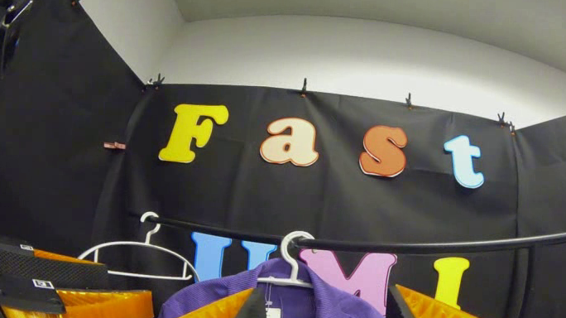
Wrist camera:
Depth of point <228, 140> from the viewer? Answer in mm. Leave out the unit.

1062

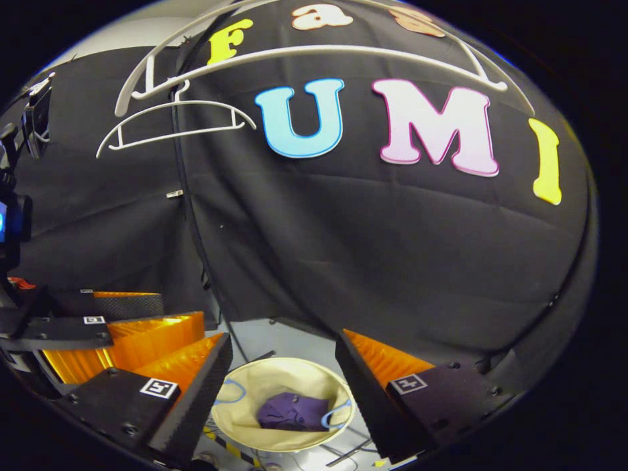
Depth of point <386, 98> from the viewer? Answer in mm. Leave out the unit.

466

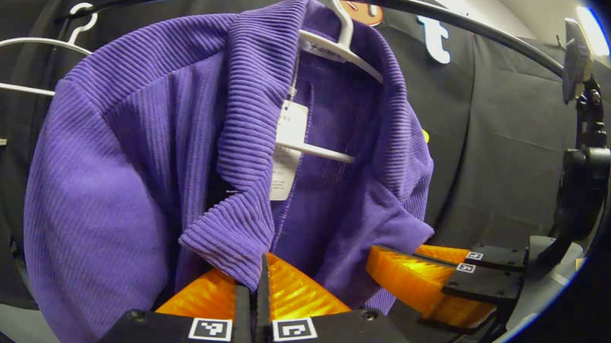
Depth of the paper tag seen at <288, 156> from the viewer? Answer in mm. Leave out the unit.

191

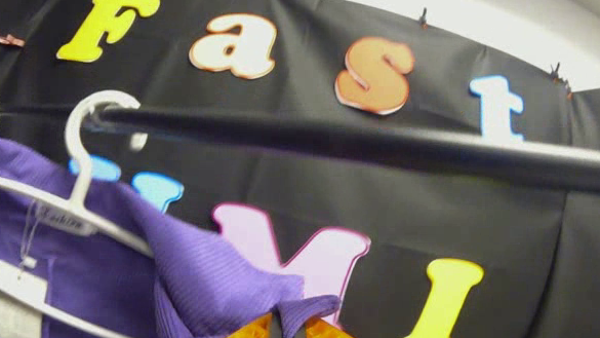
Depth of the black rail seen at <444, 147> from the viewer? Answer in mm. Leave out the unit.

121

